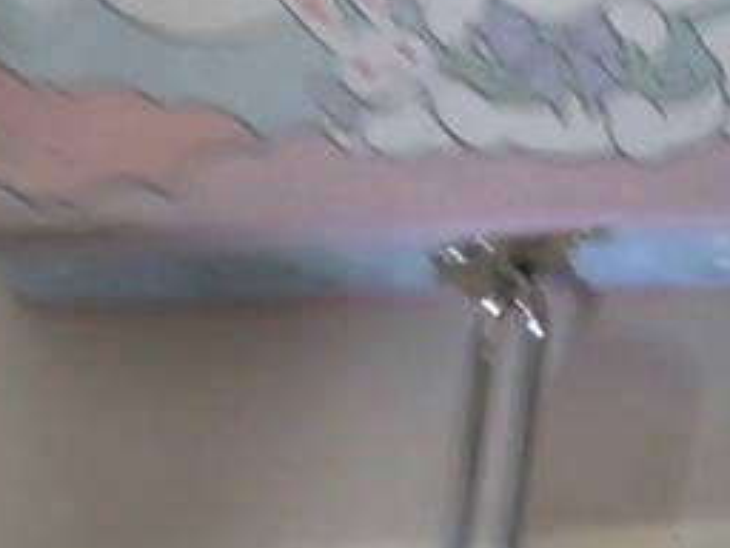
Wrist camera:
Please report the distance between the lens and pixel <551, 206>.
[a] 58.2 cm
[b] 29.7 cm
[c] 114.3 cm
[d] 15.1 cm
d

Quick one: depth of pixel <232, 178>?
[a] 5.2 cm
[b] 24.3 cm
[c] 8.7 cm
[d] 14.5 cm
d

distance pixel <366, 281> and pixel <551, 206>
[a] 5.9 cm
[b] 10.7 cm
a

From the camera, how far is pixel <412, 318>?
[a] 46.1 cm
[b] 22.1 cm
b

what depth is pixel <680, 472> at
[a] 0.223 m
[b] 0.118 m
a

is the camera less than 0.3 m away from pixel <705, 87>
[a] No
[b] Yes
b

